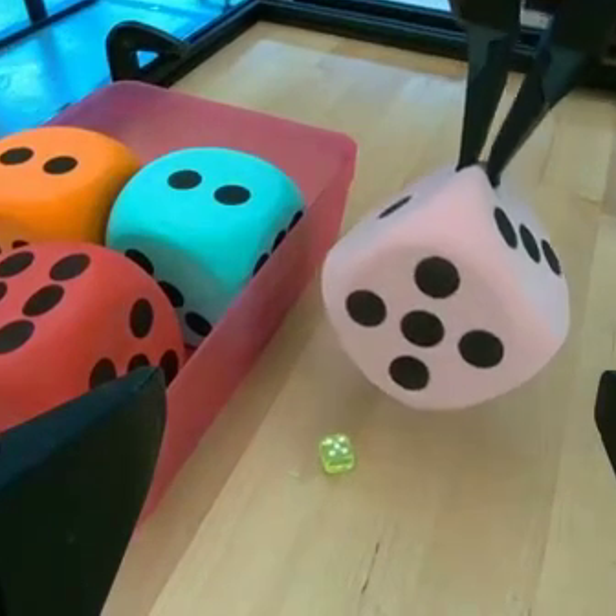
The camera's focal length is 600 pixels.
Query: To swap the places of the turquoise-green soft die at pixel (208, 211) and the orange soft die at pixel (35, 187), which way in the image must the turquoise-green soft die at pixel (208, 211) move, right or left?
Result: Left.
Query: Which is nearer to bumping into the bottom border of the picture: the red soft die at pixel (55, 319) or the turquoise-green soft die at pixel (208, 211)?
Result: The red soft die.
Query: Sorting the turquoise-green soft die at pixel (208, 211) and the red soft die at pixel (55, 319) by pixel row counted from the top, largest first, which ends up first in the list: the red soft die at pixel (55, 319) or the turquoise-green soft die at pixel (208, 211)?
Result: The red soft die.
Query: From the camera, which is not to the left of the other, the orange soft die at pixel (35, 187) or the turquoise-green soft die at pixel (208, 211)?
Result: The turquoise-green soft die.
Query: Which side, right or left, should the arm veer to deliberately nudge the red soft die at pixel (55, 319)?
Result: Left.
